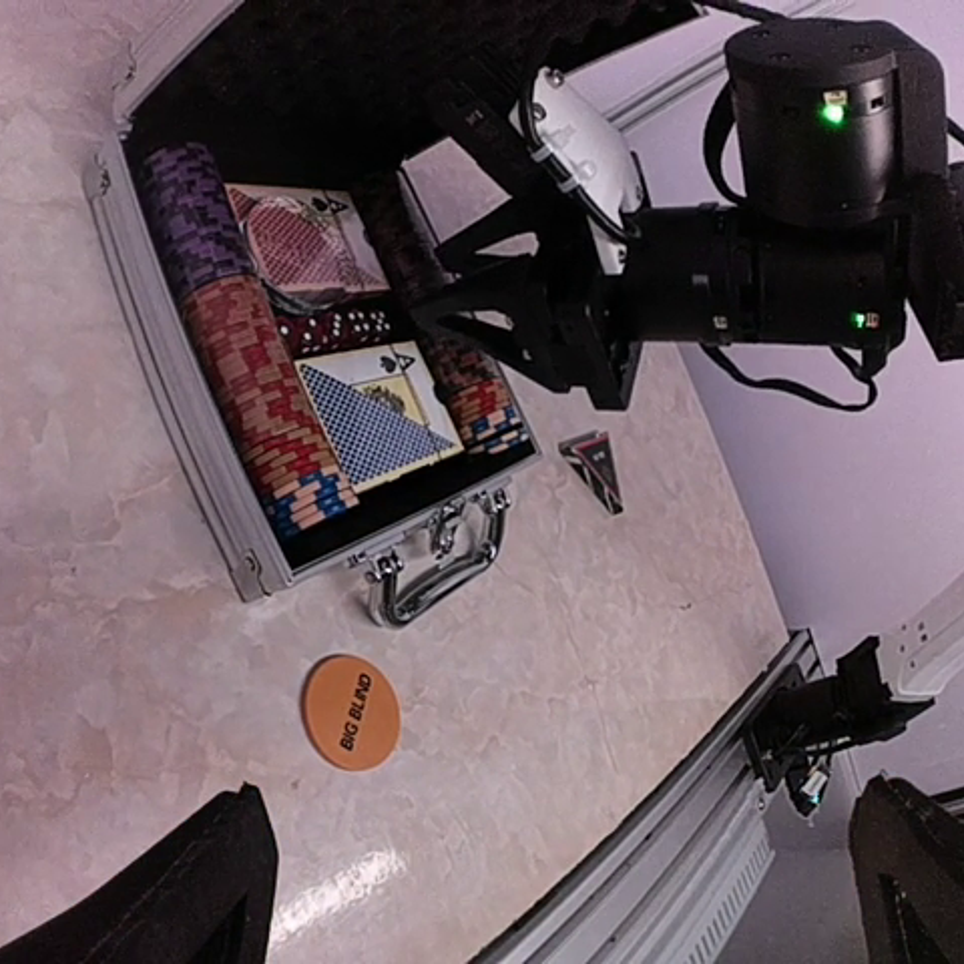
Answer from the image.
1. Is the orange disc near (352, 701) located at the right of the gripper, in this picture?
No
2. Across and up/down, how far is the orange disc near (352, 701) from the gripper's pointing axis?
Left: 8.3 centimetres, then down: 11.7 centimetres
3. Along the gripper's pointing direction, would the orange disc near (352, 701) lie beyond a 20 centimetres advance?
No
